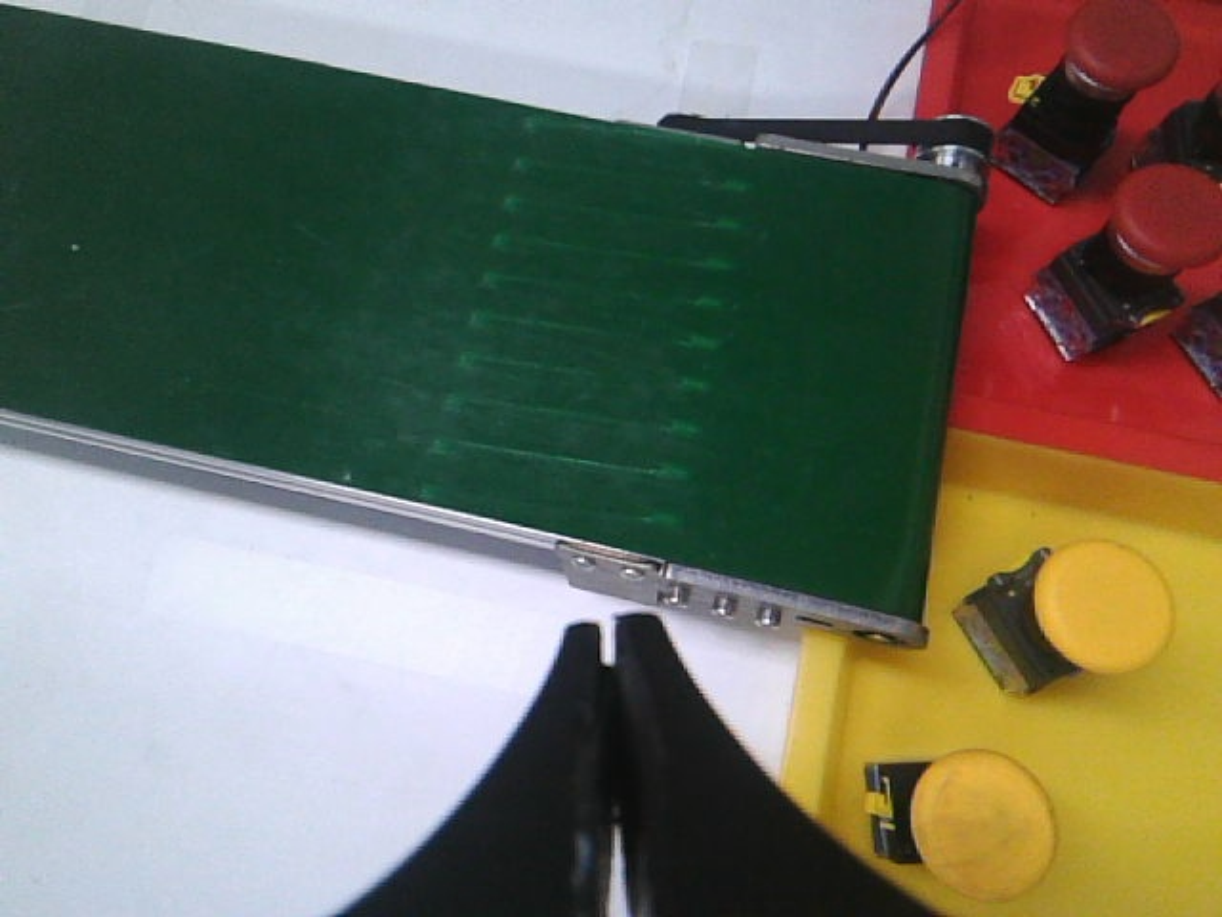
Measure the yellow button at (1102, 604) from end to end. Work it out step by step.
Physical size ~ 3.7 cm
Endpoints: (1058, 650), (1147, 560)
Size in pixels = sqrt((1147 - 1058)**2 + (650 - 560)**2) = 127 px
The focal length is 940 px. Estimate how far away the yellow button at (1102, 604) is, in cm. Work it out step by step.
Distance = focal length * physical size / size in pixels = 940 * 3.7 / 127 = 27.4 cm
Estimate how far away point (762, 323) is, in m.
0.31
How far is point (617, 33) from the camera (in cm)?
42.8
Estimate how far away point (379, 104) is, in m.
0.34
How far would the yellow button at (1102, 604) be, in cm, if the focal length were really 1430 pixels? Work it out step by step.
Distance = focal length * physical size / size in pixels = 1430 * 3.7 / 127 = 41.7 cm
